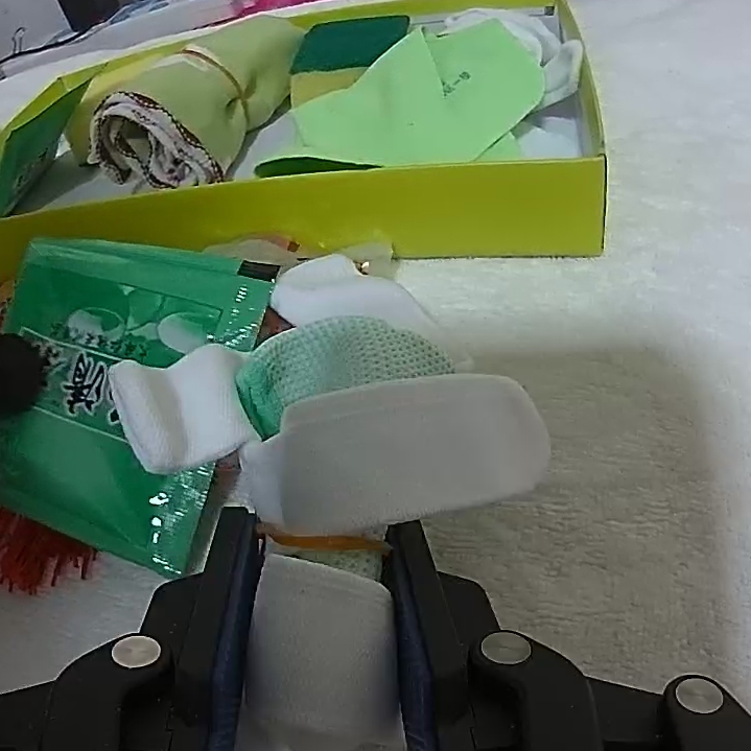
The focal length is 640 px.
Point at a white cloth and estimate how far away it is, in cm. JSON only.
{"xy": [179, 412], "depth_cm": 11.5}
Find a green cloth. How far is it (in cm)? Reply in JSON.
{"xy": [433, 100], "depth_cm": 19.9}
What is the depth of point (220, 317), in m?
0.15
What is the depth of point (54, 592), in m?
0.15
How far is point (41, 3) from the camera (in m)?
0.60
